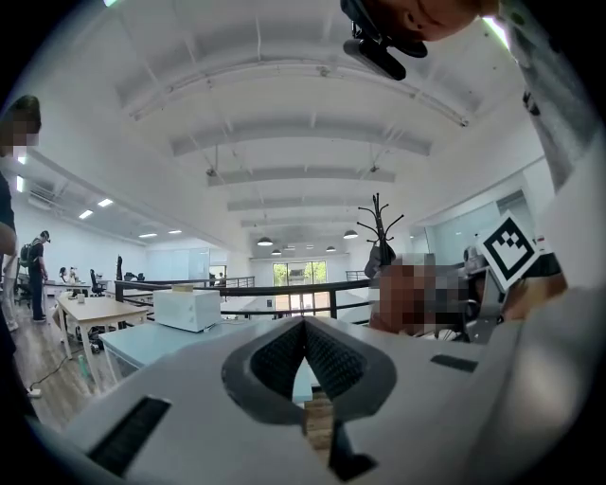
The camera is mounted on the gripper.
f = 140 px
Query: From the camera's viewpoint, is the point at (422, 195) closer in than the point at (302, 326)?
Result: No
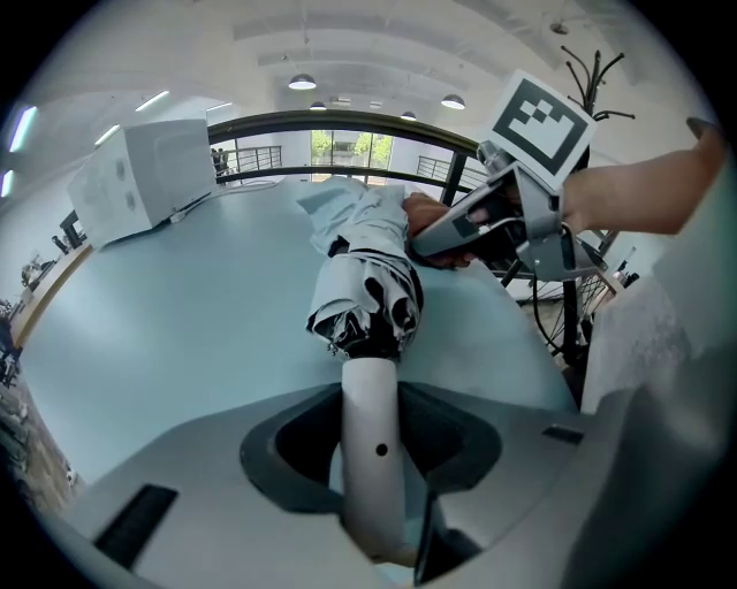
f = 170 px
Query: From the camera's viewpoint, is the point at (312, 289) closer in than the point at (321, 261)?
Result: Yes
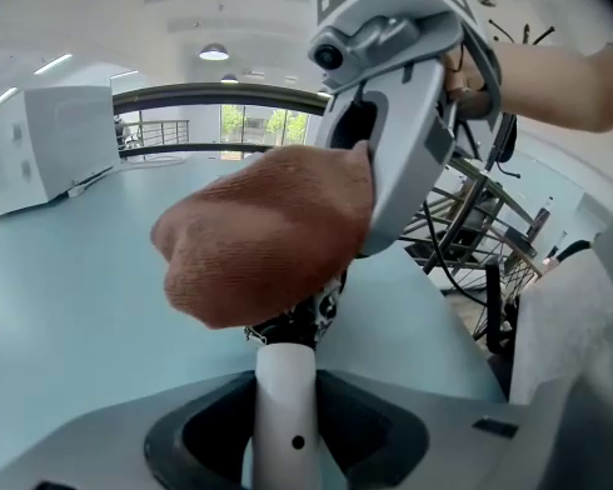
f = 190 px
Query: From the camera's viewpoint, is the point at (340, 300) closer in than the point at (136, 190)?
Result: Yes
